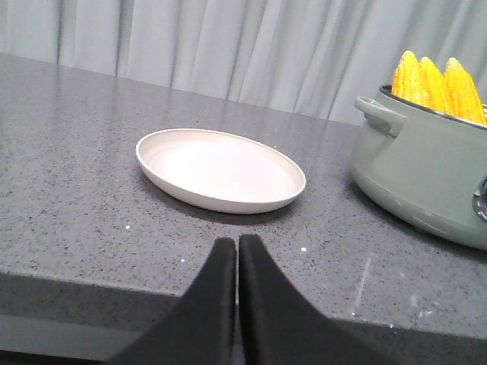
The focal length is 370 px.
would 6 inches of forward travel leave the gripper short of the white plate yep
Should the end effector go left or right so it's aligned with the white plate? Left, judging by the image.
